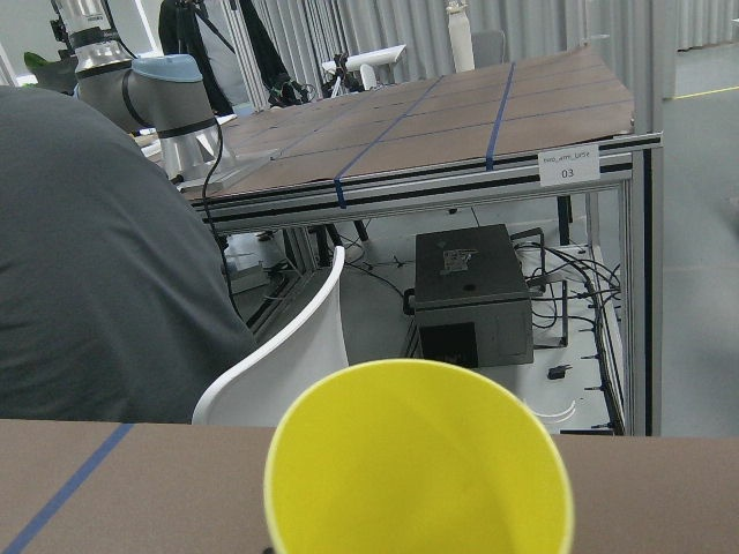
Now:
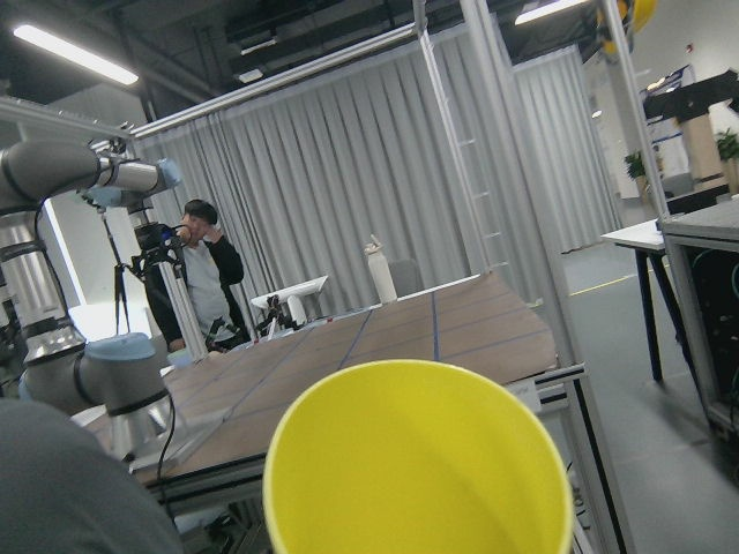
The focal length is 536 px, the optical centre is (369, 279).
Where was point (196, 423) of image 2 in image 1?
[246, 158]
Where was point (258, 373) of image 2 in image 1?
[313, 124]
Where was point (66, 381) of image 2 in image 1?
[116, 98]
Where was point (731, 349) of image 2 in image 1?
out of view
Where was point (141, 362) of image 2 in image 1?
[187, 86]
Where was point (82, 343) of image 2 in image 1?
[130, 60]
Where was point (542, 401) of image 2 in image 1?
[602, 168]
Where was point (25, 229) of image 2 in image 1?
out of view
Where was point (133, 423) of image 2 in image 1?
[182, 146]
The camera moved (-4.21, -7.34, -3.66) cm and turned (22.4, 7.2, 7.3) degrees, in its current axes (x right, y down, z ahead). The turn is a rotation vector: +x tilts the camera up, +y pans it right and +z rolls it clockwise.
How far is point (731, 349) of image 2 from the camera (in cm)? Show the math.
In image 1: out of view, so can't triangulate
Estimated depth ~ 198.1 cm
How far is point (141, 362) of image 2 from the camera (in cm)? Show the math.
In image 1: (187, 86)
Lens distortion: small
With the camera's turn undone = (187, 86) rotated by (-22.4, -7.2, -7.3) degrees = (109, 327)
Disparity in y = 327 - 362 = -35 px
Pixels from centre = 327 - 279 = 48 px
Depth = (focal length * move down - pixels from centre * move ahead) / disparity = (536 * (-7.34) - 48 * (-3.66)) / (-35) = (-3934.24 - (-175.68)) / (-35) = -3758.56 / (-35) = 107.4 cm
